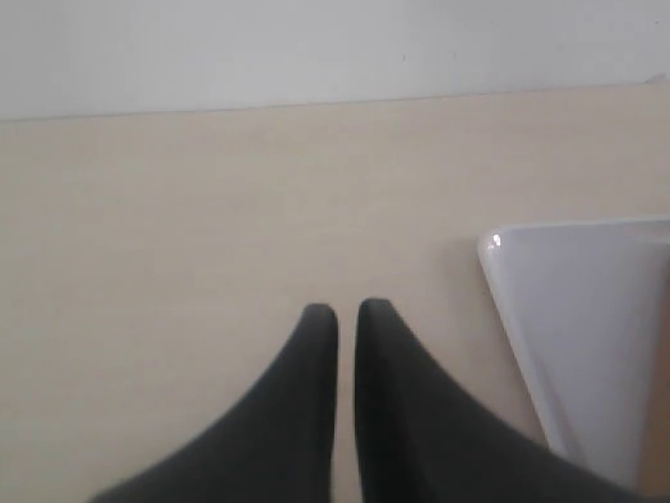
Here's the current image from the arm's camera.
**Question:** What's the distance to the point at (400,176) from the camera position? Don't use digits.
**Answer:** Fifty-three centimetres

**Question:** Identify the one closer to the camera: the point at (601,69) or the point at (500,474).
**Answer:** The point at (500,474)

**Question:** Work out how far the point at (64,253) is from the camera's viewpoint. Don't use digits.
**Answer:** Forty-six centimetres

**Question:** Depth reading at the point at (406,469)? Don't use digits.
**Answer:** Seven centimetres

**Question:** Next, the distance between the point at (601,69) and the point at (402,201). Don't use digits.
**Answer:** Thirty-one centimetres

